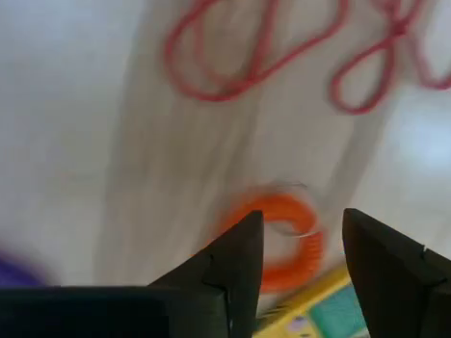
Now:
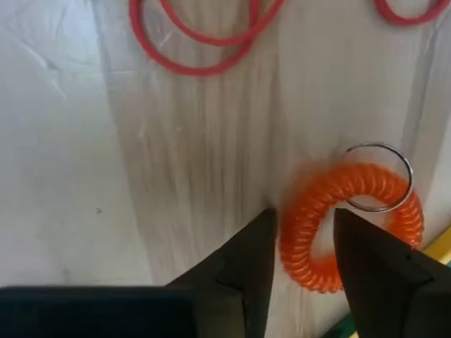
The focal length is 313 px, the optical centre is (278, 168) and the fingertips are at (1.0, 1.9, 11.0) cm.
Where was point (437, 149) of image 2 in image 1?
[346, 199]
